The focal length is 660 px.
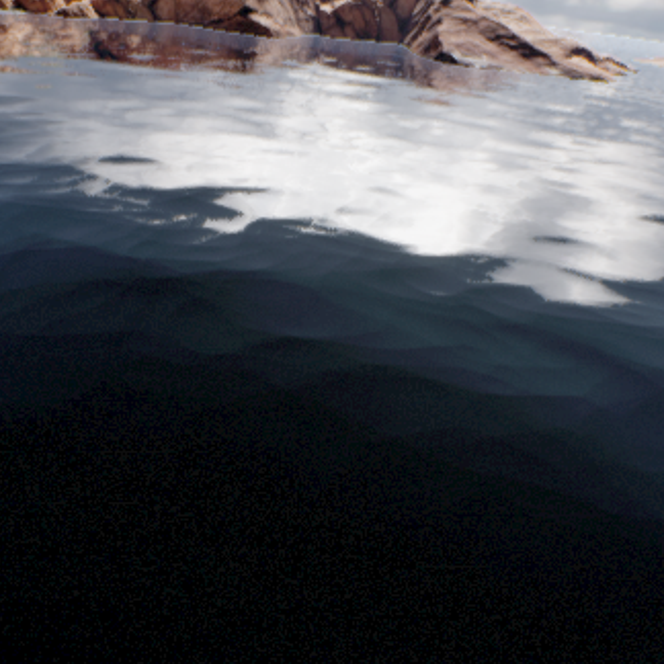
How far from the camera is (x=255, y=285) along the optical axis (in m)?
20.8

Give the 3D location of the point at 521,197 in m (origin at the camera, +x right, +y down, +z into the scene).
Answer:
(9.81, -7.10, 35.75)

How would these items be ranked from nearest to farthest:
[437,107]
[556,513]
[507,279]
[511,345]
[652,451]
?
[556,513]
[652,451]
[511,345]
[507,279]
[437,107]

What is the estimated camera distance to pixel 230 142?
3739 centimetres

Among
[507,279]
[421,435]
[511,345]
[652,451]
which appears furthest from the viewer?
[507,279]

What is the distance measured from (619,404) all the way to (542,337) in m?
3.52

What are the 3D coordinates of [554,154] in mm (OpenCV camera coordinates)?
(15335, -12461, 47761)

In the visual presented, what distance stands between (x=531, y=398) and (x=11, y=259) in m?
15.8

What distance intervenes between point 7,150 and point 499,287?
76.0 ft

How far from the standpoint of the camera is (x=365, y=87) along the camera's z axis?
217 feet

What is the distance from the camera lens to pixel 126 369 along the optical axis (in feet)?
50.6

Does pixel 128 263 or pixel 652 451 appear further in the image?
pixel 128 263

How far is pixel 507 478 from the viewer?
1443 centimetres

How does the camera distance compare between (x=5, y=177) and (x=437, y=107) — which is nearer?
(x=5, y=177)

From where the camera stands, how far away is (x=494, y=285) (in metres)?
24.1

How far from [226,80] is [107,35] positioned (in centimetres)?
2937

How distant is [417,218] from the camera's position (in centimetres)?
2988

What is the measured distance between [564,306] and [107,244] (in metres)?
15.7

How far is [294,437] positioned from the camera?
565 inches

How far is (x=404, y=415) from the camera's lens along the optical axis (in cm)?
1587

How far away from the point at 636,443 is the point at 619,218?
21509mm

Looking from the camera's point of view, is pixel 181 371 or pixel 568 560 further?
pixel 181 371

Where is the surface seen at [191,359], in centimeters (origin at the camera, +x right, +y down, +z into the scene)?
(-359, 69, 1632)
